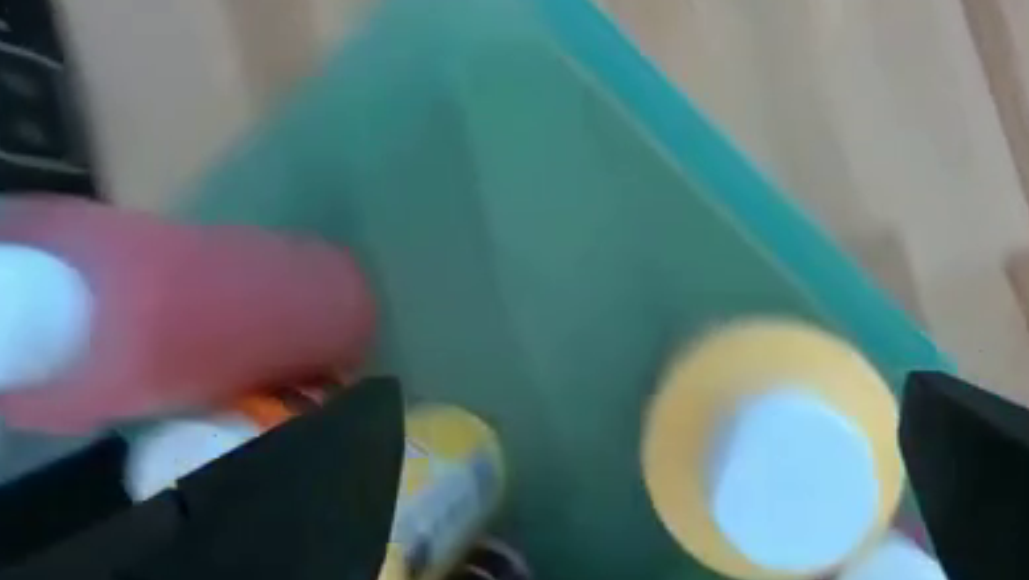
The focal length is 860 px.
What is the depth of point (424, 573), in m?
0.200
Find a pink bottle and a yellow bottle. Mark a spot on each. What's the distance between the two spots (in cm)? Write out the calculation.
Pink bottle: at (101, 313), depth: about 17.1 cm
Yellow bottle: at (771, 454), depth: about 14.7 cm
Difference across the image: about 13.1 cm
Depth difference = 17.1 - 14.7 = 2.4 cm
Total distance = sqrt(difference across the image^2 + depth difference^2) = sqrt(13.1^2 + 2.4^2) = 13.3 cm
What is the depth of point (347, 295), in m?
0.288
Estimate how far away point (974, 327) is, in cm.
28.9
